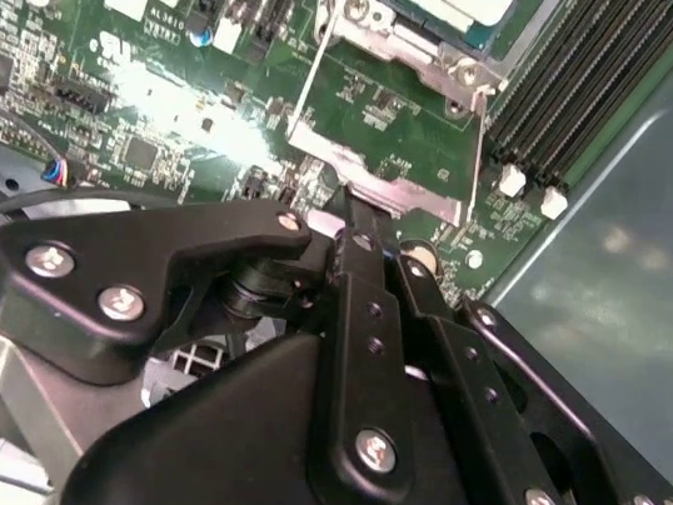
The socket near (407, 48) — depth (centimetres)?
Roughly 17.3 centimetres from the viewpoint.
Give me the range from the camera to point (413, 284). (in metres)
0.125 metres.
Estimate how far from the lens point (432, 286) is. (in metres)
It's about 0.128 metres away.
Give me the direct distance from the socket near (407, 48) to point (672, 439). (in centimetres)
Somewhere around 22.2 centimetres.
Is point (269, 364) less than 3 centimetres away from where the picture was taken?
No.
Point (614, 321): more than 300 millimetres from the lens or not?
No.
